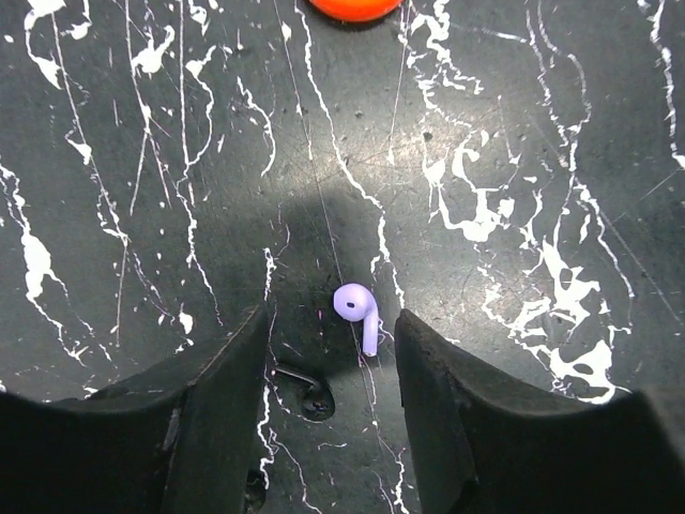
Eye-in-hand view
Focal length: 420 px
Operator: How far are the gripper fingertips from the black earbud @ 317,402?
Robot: 5.0 cm
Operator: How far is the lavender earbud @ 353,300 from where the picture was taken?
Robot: 17.1 cm
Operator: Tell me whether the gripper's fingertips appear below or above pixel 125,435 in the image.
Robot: above
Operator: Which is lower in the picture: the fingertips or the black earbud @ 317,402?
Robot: the black earbud @ 317,402
